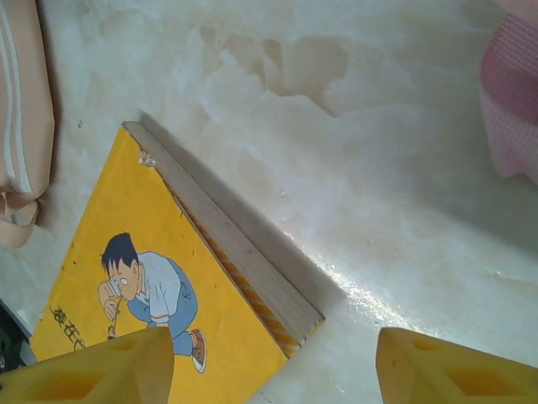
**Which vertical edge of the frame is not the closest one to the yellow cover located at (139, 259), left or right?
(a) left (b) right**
b

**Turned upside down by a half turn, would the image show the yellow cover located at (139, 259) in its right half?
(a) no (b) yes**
b

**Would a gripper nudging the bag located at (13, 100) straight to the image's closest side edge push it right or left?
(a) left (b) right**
a

